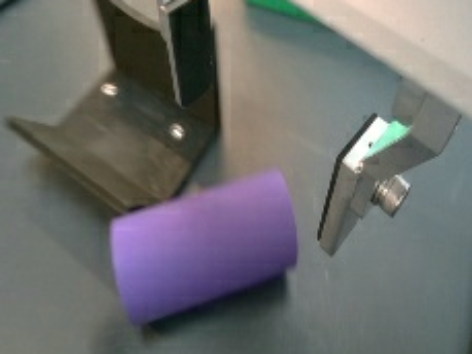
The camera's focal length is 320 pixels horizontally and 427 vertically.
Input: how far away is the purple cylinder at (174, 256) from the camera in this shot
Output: It's roughly 17.2 centimeters from the lens.
